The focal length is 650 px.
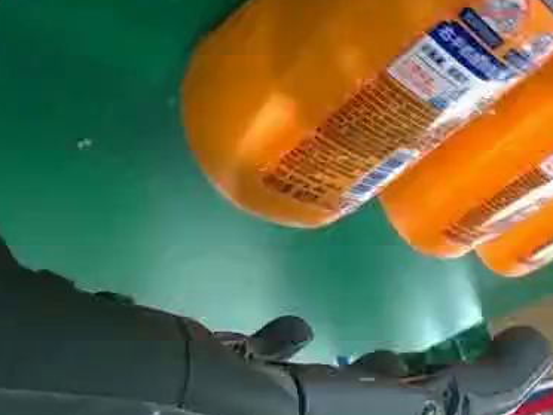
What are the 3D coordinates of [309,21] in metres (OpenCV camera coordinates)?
(0.011, -0.059, 0.204)

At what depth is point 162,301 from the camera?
1.696 feet

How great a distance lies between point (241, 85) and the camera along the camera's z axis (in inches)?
8.84

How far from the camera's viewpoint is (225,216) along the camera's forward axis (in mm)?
408

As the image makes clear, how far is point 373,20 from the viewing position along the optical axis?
0.19 metres

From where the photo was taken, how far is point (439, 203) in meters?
0.30

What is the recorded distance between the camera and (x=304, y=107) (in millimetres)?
211

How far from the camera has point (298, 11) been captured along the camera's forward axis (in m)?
0.21

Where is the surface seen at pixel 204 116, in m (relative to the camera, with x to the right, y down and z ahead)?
(-0.025, -0.033, 0.238)

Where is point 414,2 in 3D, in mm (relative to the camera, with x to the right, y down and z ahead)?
(40, -60, 183)

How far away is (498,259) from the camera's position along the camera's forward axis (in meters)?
0.39

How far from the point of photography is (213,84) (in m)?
0.23
